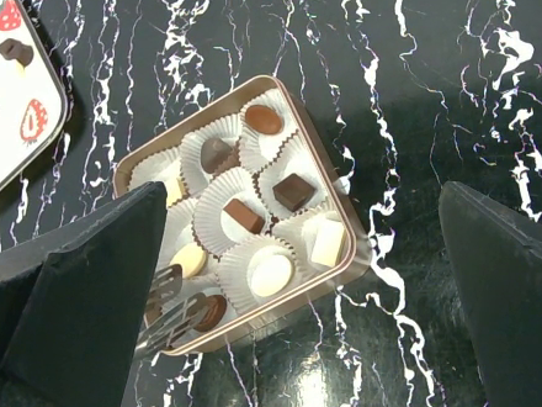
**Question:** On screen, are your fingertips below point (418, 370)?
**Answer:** No.

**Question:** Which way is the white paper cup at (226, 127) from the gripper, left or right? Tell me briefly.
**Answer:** Should be left.

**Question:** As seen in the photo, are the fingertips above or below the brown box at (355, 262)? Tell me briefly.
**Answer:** In the photo, the fingertips are above the brown box at (355, 262).

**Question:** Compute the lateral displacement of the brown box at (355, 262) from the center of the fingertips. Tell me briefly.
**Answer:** From here, 3.8 cm right.

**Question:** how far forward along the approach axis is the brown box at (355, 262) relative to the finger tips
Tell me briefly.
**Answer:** 7.4 cm in the pointing direction.

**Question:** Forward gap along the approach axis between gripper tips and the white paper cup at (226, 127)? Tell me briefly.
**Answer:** Around 22.0 cm to go.

